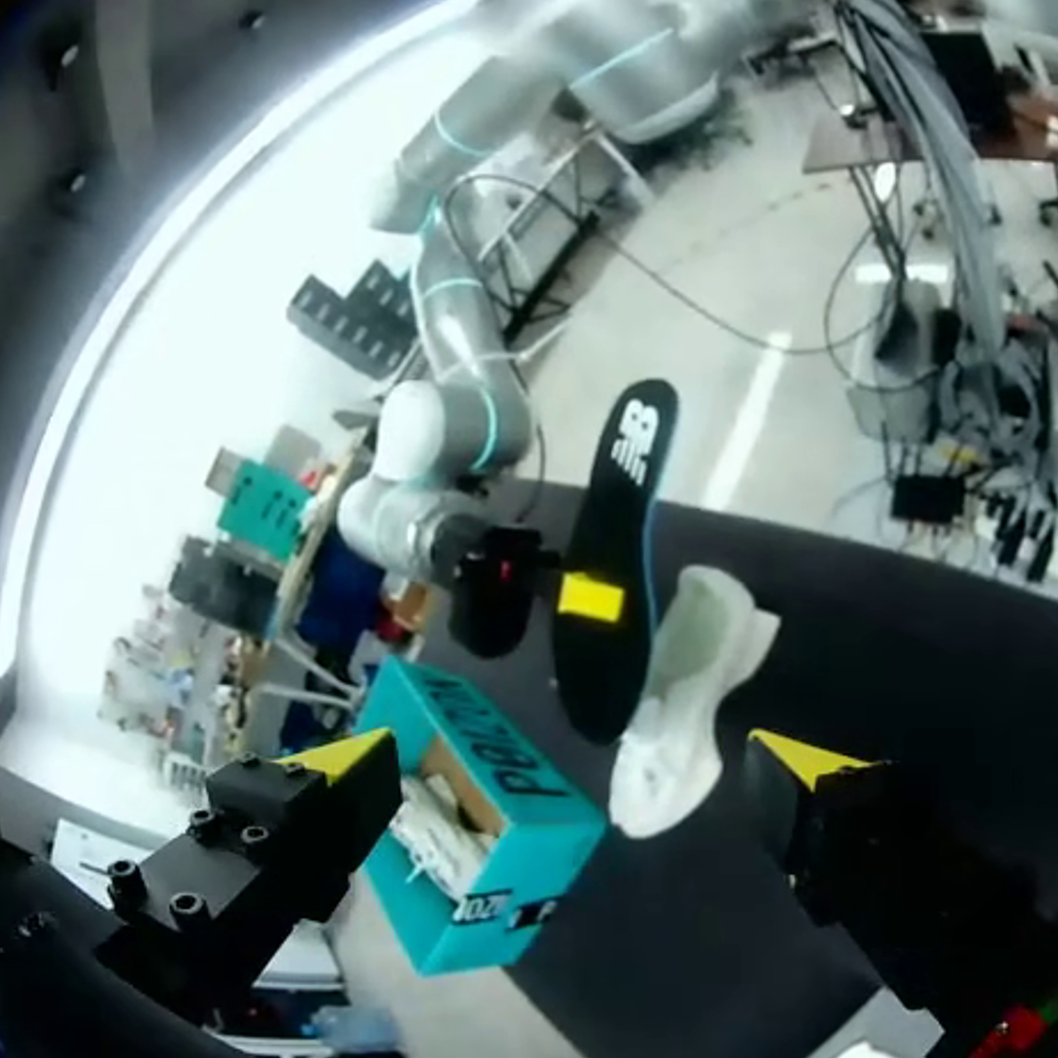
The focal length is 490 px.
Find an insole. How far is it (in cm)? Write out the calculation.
Location: (605, 619)
Opposite edges: (586, 735), (644, 383)
Apparent size = sqrt((644 - 586)^2 + (735 - 383)^2) = 357 px
Actual size: about 25.8 cm
Distance from the camera = focal length * actual size / apparent size = 490 * 25.8 / 357 = 35.4 cm
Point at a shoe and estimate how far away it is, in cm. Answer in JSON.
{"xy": [713, 642], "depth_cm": 44.4}
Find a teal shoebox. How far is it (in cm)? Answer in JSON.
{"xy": [452, 733], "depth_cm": 54.9}
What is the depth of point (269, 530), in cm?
231.2
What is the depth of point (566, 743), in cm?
61.3
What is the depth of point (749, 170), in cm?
229.9
